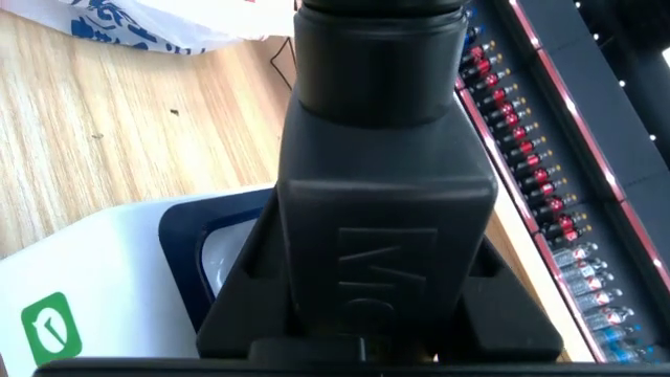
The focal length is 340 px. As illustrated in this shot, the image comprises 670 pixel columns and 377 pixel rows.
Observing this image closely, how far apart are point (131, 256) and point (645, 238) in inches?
92.82

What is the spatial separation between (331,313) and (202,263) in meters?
0.059

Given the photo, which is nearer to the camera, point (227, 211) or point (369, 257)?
point (369, 257)

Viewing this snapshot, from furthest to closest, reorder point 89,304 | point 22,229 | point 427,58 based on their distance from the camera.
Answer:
1. point 22,229
2. point 89,304
3. point 427,58

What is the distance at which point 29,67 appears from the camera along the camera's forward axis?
157mm

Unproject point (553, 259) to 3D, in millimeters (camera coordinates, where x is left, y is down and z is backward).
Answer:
(-1249, 374, -1930)

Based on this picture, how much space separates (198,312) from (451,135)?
8.8cm

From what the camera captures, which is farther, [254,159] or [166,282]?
[254,159]

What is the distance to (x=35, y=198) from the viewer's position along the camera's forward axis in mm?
136

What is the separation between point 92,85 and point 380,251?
19.4 cm

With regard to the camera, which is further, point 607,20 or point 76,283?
point 607,20

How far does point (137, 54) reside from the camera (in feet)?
0.730

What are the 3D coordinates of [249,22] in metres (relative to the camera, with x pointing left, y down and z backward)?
(0.057, -0.119, -0.238)

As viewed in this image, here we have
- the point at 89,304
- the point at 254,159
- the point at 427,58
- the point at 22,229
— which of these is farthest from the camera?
the point at 254,159

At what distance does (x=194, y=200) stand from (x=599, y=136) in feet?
7.795

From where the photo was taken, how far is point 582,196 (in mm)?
1910

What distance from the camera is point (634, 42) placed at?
1907mm

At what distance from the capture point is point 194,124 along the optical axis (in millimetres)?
244

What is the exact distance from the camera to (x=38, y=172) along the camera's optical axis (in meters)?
0.141

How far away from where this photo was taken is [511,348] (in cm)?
6.5

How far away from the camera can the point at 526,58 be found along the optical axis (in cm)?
200.8

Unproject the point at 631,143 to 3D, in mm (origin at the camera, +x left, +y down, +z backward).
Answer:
(-1648, -271, -1872)

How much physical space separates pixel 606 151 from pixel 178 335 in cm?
239.4
